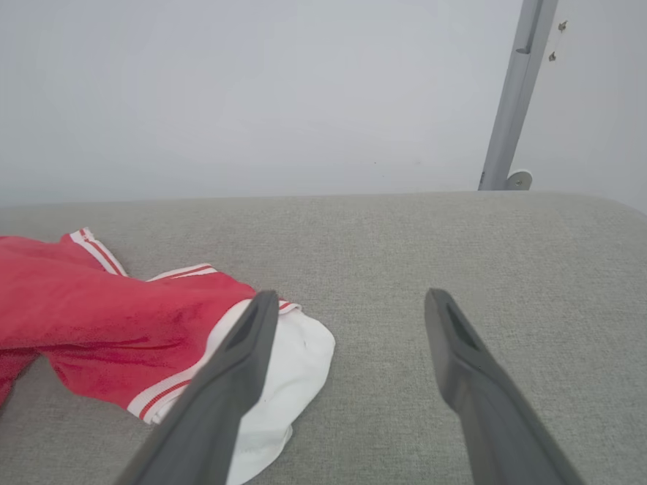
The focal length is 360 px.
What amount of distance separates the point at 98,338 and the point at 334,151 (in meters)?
0.396

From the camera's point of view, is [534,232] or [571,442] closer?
[571,442]

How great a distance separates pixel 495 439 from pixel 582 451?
0.200 m

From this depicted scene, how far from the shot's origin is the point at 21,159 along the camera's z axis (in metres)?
0.550

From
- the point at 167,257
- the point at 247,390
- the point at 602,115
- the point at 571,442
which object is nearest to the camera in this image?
the point at 247,390

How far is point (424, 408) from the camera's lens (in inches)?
8.82

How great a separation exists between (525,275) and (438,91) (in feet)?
0.947

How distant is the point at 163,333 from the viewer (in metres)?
0.226

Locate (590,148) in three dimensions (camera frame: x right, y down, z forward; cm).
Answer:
(44.1, -15.6, 57.3)

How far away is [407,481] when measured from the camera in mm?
198

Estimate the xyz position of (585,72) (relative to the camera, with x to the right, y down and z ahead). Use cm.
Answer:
(37.8, -24.7, 49.8)

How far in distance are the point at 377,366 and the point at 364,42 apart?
0.383 metres

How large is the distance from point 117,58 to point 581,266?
1.844ft

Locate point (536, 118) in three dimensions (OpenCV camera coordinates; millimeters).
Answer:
(332, -193, 546)

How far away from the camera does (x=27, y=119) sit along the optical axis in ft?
1.676

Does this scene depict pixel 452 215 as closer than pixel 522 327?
No

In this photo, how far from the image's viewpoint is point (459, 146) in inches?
20.69

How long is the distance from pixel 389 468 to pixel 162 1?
506mm

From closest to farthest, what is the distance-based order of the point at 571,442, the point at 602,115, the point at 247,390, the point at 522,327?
1. the point at 247,390
2. the point at 571,442
3. the point at 522,327
4. the point at 602,115

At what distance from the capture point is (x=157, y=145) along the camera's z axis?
0.535 metres

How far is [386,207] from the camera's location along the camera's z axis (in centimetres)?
38.7

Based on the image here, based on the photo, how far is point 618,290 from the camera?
11.22 inches

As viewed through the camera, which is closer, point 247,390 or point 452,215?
point 247,390
